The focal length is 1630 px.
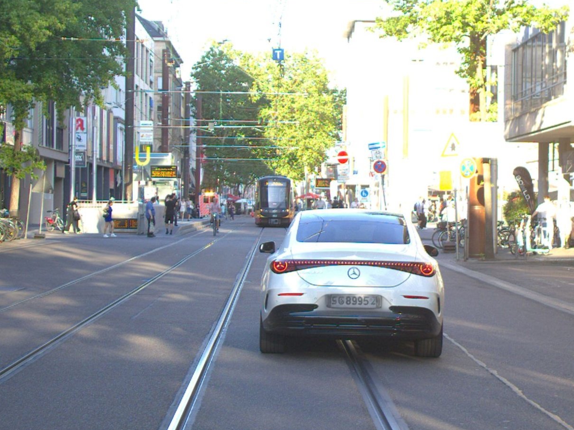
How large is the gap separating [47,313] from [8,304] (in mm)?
1720

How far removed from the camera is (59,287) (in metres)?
28.3

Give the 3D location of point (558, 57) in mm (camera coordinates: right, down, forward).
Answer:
(9091, -5265, 54511)

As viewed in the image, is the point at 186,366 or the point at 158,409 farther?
the point at 186,366

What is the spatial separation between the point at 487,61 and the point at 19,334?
2908 cm

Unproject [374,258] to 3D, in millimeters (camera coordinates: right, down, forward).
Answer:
(811, 402, 15128)

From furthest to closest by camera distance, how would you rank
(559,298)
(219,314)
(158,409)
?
(559,298) → (219,314) → (158,409)

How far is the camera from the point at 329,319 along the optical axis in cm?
1498

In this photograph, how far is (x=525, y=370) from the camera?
15453mm

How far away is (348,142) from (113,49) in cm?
1871

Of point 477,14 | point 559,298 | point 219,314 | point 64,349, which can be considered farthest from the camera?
point 477,14

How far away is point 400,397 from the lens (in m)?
12.8

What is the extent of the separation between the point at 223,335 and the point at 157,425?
7862 mm

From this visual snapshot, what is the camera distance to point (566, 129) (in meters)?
51.7

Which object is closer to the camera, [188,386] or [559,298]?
[188,386]

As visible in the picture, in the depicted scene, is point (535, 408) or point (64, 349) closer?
point (535, 408)

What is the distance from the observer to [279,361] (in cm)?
1554

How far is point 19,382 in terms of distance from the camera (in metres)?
13.6

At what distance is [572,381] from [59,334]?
21.1 feet

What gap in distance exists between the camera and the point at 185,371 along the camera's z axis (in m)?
14.6

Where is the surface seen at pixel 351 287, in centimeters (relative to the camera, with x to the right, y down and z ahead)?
(60, 66, 1504)

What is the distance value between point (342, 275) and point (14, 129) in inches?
1274

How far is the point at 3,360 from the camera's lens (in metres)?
15.5
